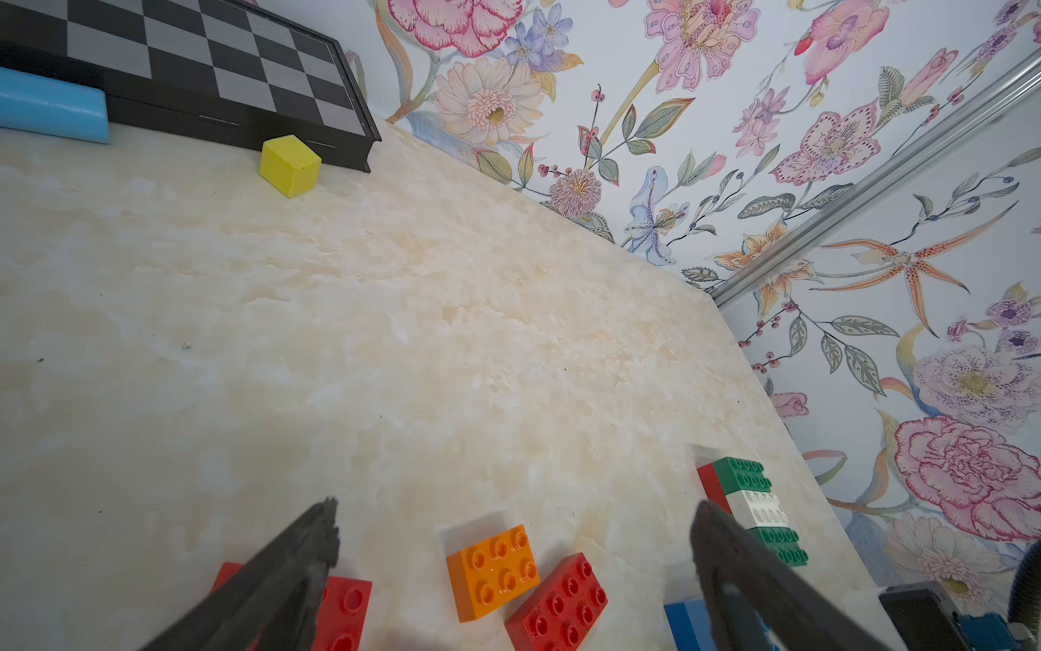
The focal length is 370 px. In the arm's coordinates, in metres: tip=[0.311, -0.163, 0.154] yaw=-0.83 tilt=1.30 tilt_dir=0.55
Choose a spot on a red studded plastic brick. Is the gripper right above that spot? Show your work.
Red studded plastic brick: pixel (551, 625)
Where the gripper would land: (367, 600)
Gap right in the picture ≈ 0.108 m
Gap up in the picture ≈ -0.002 m
Picture right, in the arm's axes = (cos(yaw), sin(yaw)) = (cos(-0.83), sin(-0.83)) = (0.675, -0.738)
Picture up, in the arm's axes = (-sin(yaw), cos(yaw)) = (0.738, 0.675)
Move = gap right · picture right + gap up · picture up = 0.108 · (0.675, -0.738) + (-0.002) · (0.738, 0.675) = (0.071, -0.081) m
Target = tip + move = (0.311, -0.163) + (0.071, -0.081) = (0.382, -0.244) m
Distance to move = √(0.071² + (-0.081)²) = 0.108 m
Lined up (within 0.02 m)? 0.108 ≥ 0.02, so no
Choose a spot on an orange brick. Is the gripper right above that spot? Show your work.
Orange brick: pixel (493, 570)
Where the gripper would land: (367, 600)
Gap right in the picture ≈ 0.068 m
Gap up in the picture ≈ 0.019 m
Picture right, in the arm's axes = (cos(yaw), sin(yaw)) = (cos(-0.83), sin(-0.83)) = (0.675, -0.738)
Picture up, in the arm's axes = (-sin(yaw), cos(yaw)) = (0.738, 0.675)
Move = gap right · picture right + gap up · picture up = 0.068 · (0.675, -0.738) + 0.019 · (0.738, 0.675) = (0.060, -0.037) m
Target = tip + move = (0.311, -0.163) + (0.060, -0.037) = (0.371, -0.200) m
Distance to move = √(0.060² + (-0.037)²) = 0.070 m
Lined up (within 0.02 m)? 0.070 ≥ 0.02, so no
